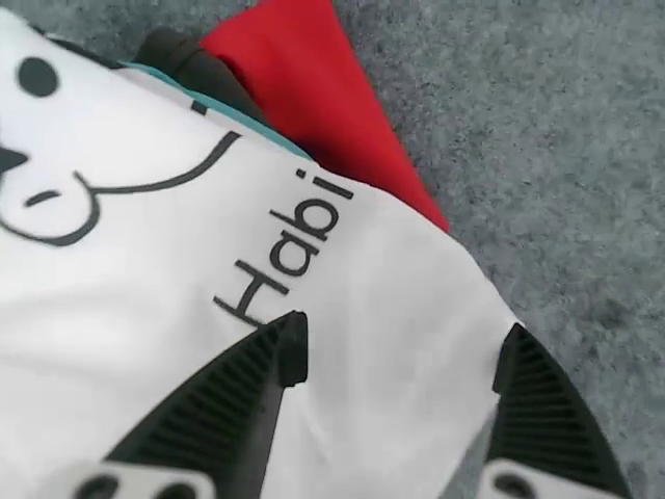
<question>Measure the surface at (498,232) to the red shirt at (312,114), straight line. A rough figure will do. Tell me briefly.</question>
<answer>10 centimetres</answer>
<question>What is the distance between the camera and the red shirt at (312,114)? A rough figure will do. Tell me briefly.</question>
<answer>Approximately 20 centimetres.</answer>
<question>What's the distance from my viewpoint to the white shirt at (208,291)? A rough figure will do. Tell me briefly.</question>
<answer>It's about 15 centimetres away.</answer>
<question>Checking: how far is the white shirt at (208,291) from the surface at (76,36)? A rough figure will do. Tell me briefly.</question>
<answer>They're about 17 centimetres apart.</answer>
